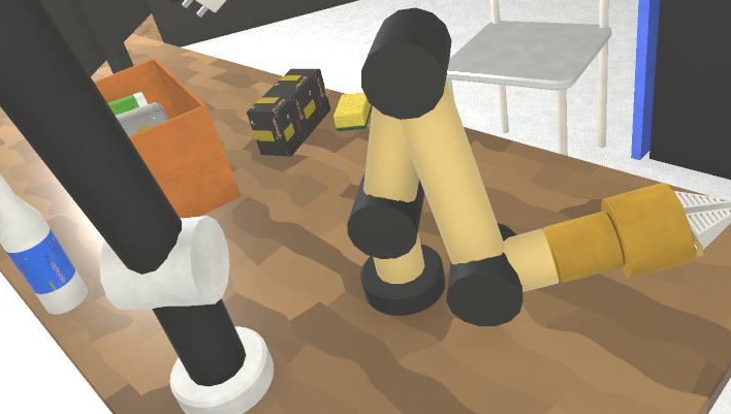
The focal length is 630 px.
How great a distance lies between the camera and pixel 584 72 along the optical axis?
109.18 inches

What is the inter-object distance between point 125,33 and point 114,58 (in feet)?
0.427

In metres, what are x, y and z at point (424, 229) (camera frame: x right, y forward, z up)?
(0.082, 0.866, -0.031)

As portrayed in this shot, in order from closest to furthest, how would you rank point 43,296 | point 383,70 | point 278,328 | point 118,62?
1. point 383,70
2. point 278,328
3. point 43,296
4. point 118,62

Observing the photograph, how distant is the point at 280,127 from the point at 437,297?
1.532 ft

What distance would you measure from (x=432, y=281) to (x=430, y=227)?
0.147 m

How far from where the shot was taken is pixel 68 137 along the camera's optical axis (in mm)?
458

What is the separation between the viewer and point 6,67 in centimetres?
41.0

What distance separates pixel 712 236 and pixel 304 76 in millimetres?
751

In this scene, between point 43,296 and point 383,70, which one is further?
point 43,296

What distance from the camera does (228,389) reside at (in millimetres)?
663

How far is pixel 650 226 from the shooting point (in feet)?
1.984

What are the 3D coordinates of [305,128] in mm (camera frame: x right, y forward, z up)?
(-110, 1136, 143)

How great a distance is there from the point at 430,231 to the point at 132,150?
1.489 feet

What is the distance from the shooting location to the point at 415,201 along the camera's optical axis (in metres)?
0.687

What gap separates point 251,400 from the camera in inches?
26.49

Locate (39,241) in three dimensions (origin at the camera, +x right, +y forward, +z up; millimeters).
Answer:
(-428, 820, -45)

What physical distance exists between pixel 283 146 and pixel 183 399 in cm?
53.1

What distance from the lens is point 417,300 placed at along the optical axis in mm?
729

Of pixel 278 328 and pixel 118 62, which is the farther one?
pixel 118 62

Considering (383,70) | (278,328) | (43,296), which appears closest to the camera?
(383,70)

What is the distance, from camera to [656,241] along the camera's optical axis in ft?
1.982
